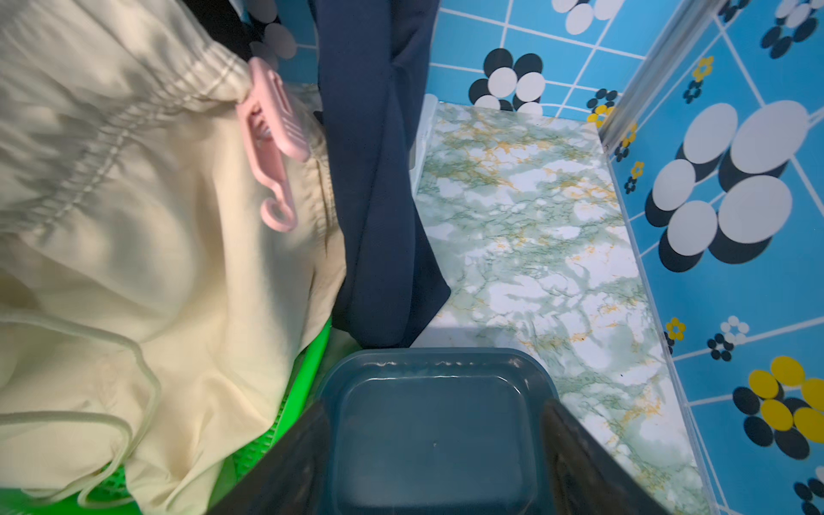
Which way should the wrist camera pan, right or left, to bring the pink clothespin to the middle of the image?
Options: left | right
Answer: left
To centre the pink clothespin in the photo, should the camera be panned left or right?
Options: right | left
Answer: left
